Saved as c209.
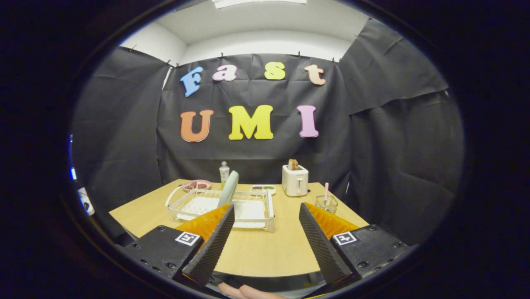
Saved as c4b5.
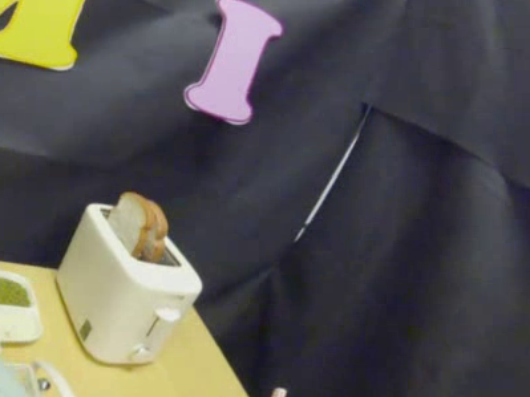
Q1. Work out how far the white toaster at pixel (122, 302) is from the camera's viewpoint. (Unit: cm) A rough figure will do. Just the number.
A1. 51

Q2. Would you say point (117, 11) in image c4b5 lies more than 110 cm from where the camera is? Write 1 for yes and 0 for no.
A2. 0

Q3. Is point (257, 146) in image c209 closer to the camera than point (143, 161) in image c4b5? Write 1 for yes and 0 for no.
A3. 0

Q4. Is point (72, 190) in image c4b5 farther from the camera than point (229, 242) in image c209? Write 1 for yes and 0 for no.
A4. 1

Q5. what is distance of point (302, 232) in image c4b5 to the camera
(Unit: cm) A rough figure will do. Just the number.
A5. 114

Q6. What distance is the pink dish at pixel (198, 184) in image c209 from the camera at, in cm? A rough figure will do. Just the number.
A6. 82

